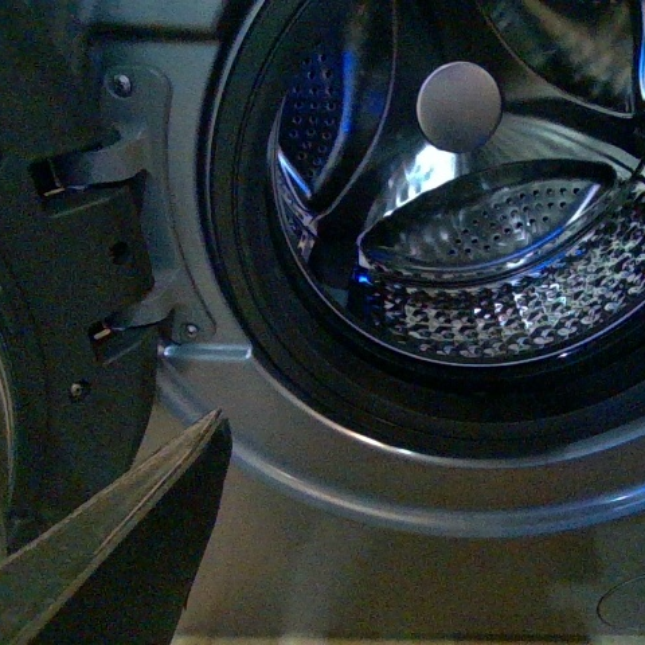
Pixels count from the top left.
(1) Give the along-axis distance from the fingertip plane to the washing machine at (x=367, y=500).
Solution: 8.8 in
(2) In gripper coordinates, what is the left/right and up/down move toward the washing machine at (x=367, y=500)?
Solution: left by 1.2 in / down by 10.4 in
